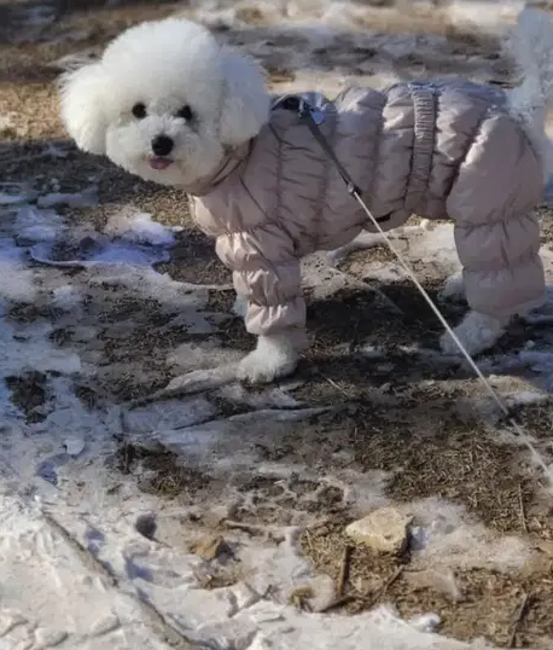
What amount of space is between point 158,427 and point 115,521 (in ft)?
1.34

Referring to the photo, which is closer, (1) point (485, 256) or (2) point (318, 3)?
(1) point (485, 256)

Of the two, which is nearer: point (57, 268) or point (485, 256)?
point (485, 256)

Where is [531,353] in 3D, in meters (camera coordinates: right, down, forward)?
(0.74, 0.08, 3.61)

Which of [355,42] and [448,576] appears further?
[355,42]

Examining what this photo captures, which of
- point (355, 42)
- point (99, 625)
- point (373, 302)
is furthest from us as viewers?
point (355, 42)

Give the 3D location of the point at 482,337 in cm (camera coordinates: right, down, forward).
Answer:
(59, 4, 358)

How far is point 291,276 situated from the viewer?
3334 millimetres

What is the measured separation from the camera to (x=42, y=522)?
9.52ft

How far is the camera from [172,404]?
3394 mm

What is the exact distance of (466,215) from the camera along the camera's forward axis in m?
3.31

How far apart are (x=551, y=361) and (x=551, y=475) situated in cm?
58

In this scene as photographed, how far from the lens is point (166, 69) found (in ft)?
9.79

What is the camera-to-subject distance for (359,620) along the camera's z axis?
2.71 meters

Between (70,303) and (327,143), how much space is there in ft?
3.46

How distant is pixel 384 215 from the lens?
11.1 ft

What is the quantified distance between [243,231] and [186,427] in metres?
0.54

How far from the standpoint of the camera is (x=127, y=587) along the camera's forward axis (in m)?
2.75

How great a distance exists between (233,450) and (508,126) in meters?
1.11

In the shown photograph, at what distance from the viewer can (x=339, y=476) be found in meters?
3.14

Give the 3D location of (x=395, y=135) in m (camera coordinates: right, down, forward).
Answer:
(0.31, -0.50, 3.26)

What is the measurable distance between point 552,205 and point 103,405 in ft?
6.17

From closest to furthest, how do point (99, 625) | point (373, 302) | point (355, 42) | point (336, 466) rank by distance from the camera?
point (99, 625)
point (336, 466)
point (373, 302)
point (355, 42)
